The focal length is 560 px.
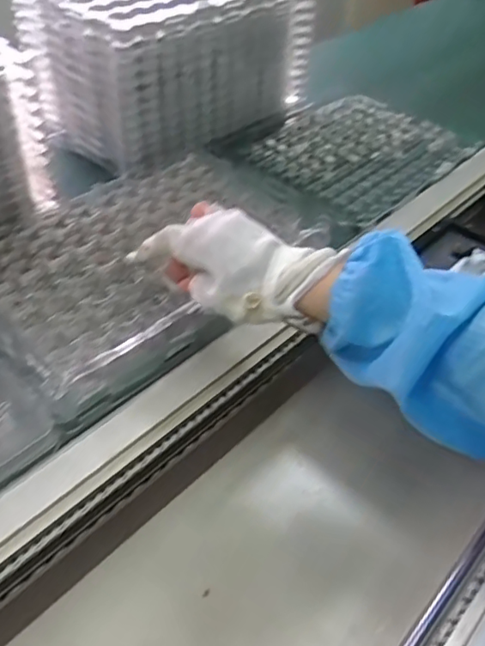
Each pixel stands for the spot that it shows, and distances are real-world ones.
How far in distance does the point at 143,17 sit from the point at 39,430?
1.434 feet

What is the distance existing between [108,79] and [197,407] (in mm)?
381

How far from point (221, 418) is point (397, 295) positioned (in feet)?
0.707

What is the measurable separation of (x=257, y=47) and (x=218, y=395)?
0.486 meters

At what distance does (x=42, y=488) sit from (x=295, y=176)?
481 millimetres

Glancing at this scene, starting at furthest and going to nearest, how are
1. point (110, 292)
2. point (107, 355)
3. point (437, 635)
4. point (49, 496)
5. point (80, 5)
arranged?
point (80, 5) > point (110, 292) > point (107, 355) > point (49, 496) > point (437, 635)

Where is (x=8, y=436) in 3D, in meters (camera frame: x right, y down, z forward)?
(-0.175, 0.085, 0.415)

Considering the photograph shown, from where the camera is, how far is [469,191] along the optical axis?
0.781 metres

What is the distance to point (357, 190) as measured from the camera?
27.70 inches

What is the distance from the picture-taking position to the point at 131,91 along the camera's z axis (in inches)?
25.36

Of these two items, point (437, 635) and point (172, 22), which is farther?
point (172, 22)

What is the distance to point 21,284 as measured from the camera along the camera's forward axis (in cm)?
51.2

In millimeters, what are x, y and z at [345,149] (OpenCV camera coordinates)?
(140, -237, 777)

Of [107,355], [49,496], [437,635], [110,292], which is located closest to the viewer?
[437,635]

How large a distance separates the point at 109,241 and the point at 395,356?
31.4cm

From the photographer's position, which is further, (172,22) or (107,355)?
(172,22)

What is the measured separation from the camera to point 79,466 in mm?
429

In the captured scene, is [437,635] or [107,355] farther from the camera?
[107,355]

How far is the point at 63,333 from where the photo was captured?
1.588 ft

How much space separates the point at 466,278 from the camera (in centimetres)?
39.0

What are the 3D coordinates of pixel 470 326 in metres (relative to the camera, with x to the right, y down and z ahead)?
(0.150, 0.003, 0.372)

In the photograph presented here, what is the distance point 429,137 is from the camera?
819 mm

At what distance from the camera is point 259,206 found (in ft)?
2.057
